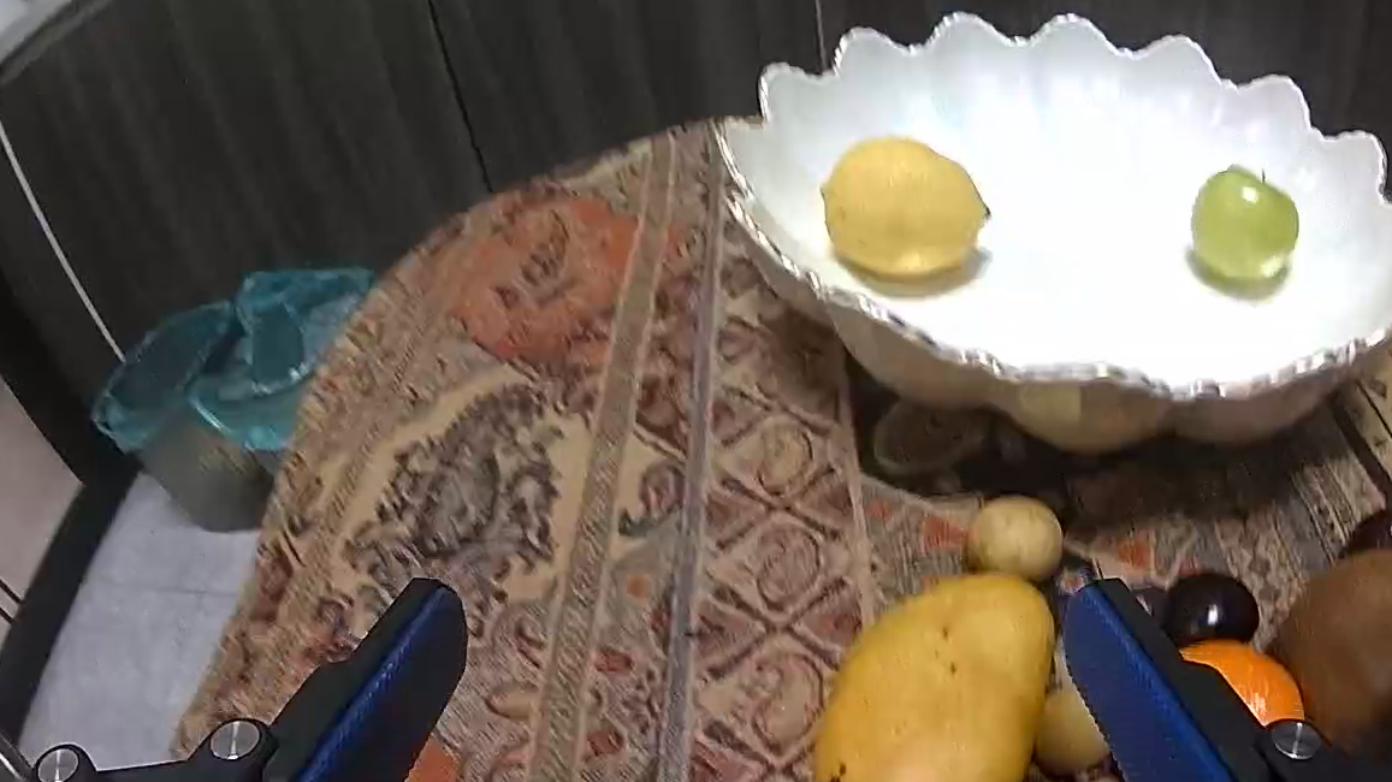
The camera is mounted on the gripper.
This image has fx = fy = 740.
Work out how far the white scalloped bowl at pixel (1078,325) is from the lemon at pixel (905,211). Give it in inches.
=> 3.1
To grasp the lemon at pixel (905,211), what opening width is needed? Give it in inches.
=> 2.4
